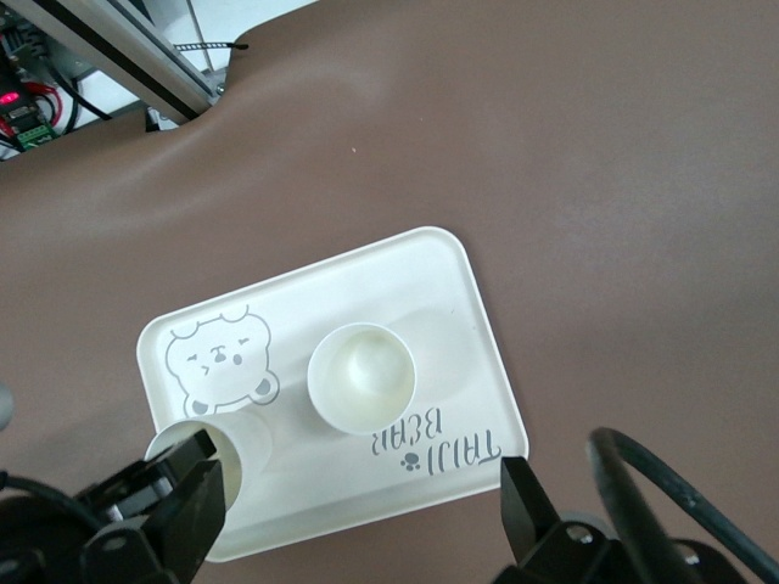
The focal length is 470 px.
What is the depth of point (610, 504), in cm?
10.5
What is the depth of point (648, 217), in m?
0.385
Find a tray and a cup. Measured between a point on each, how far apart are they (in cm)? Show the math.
Tray: at (331, 481), depth: about 40.4 cm
Cup: at (360, 365), depth: about 40.5 cm
Difference in the image plane: about 10.3 cm
Depth difference = 40.5 - 40.4 = 0.1 cm
Distance = sqrt(difference in the image plane^2 + depth difference^2) = sqrt(10.3^2 + 0.1^2) = 10.3 cm
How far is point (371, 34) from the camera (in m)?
0.424
